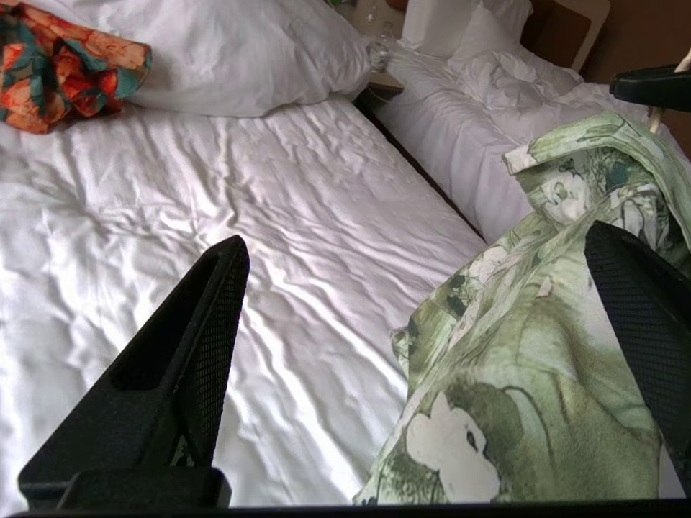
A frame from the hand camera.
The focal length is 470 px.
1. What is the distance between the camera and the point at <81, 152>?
Somewhere near 0.727 m.
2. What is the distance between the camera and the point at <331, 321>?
Somewhere near 0.623 m.
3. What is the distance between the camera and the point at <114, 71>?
Somewhere near 0.770 m.
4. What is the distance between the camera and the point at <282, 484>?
Somewhere near 0.433 m.
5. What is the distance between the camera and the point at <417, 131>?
Somewhere near 1.813 m.
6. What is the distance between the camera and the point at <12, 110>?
Somewhere near 0.699 m.
